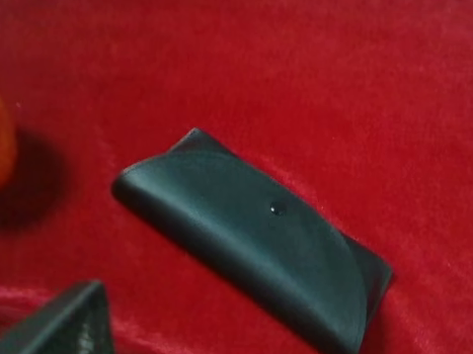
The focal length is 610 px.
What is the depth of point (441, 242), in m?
0.42
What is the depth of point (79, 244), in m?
0.37
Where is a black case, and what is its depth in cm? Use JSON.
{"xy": [258, 242], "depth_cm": 35.6}
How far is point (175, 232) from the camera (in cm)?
36.4
